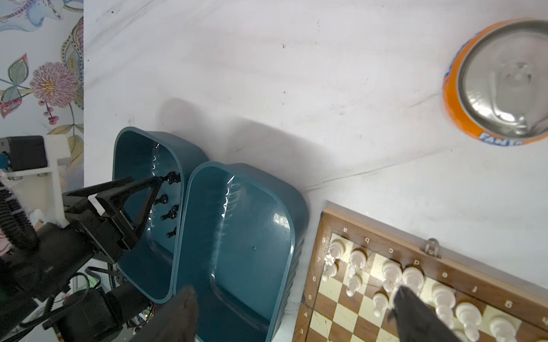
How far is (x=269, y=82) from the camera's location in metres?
0.329

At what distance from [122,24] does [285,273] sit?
19.49 inches

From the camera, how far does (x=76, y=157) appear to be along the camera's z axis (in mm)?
672

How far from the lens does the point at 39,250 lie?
270 mm

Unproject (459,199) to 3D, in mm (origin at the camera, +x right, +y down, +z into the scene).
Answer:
(180, 26, 236)

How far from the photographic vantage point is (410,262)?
0.256 metres

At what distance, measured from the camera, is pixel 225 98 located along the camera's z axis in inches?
14.68

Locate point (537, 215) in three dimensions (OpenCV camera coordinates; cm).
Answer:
(22.9, 3.6, 20.6)

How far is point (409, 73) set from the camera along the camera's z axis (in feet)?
0.789

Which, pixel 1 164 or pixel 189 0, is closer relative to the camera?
pixel 1 164

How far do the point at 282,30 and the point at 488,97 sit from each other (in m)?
0.245

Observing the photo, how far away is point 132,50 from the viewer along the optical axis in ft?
1.548

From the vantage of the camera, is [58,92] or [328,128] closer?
[328,128]

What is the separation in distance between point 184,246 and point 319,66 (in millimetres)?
290

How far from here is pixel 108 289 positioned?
1.786ft

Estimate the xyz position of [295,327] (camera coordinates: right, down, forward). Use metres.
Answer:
(0.030, 0.193, 0.349)

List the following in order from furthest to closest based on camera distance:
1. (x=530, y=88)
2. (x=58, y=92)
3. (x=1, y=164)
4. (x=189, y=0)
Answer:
(x=58, y=92), (x=189, y=0), (x=1, y=164), (x=530, y=88)

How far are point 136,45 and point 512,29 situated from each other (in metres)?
0.524

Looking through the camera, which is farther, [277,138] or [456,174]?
[277,138]

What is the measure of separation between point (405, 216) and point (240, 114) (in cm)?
24.3

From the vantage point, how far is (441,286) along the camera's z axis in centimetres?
24.1

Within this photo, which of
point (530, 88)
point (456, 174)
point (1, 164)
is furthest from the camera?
point (1, 164)

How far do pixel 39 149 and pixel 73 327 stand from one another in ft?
1.049
